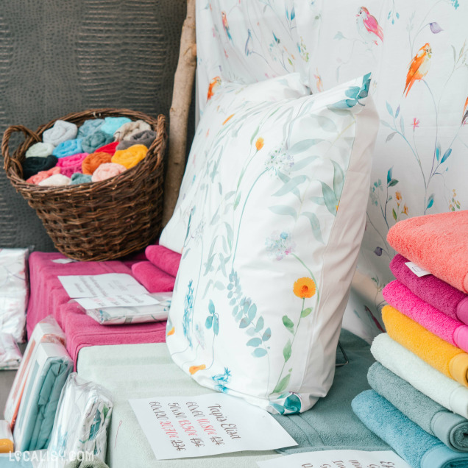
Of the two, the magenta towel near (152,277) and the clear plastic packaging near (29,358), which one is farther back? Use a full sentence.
Checking the magenta towel near (152,277) against the clear plastic packaging near (29,358), the farther from the camera turns out to be the magenta towel.
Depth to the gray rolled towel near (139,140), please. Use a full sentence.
In camera coordinates, the gray rolled towel near (139,140) has a depth of 2.10 metres.
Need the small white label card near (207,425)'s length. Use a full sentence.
The span of the small white label card near (207,425) along its longest direction is 0.22 metres.
